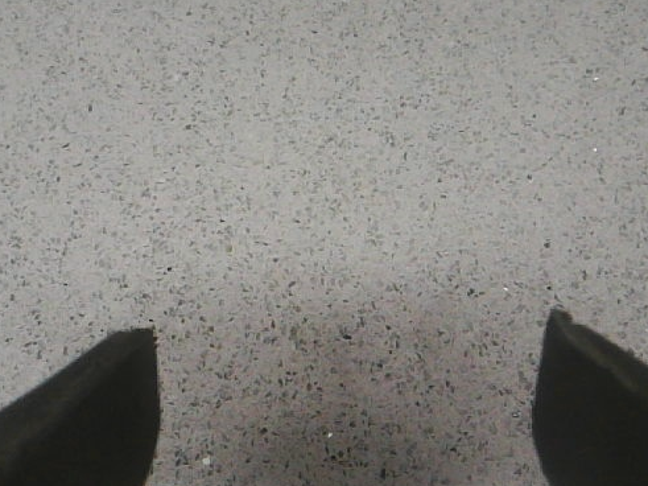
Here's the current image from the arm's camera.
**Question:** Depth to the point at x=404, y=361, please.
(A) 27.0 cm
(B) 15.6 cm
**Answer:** (A)

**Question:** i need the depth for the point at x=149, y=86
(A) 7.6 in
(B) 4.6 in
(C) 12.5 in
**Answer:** (C)

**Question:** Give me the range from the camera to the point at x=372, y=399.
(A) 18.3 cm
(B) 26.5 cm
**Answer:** (B)

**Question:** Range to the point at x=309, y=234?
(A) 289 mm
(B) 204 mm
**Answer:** (A)

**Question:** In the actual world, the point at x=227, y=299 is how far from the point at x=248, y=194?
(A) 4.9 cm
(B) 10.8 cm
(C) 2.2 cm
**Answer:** (A)

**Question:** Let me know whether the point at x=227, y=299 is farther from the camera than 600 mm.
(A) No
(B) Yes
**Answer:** (A)

